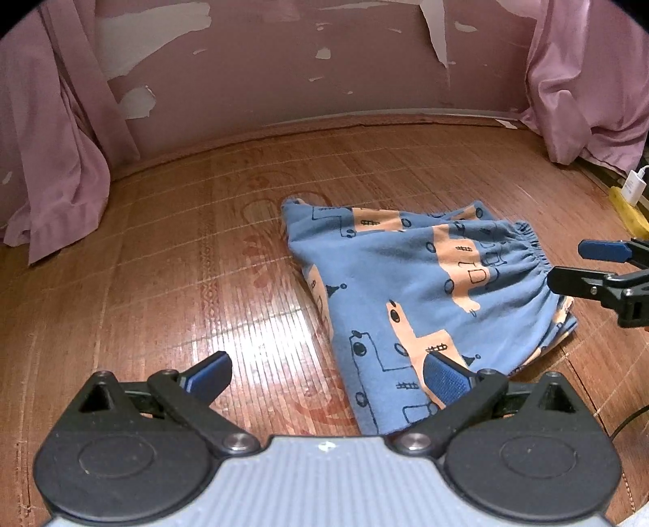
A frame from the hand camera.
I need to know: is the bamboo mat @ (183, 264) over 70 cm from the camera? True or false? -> False
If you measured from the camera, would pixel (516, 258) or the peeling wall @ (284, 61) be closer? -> pixel (516, 258)
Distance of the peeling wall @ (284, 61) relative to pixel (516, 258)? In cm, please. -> 49.3
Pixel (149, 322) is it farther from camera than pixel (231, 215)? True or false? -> False
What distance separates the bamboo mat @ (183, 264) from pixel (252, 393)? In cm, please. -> 14.8
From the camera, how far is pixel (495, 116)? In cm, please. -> 62.1
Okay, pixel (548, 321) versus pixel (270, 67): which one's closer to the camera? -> pixel (548, 321)
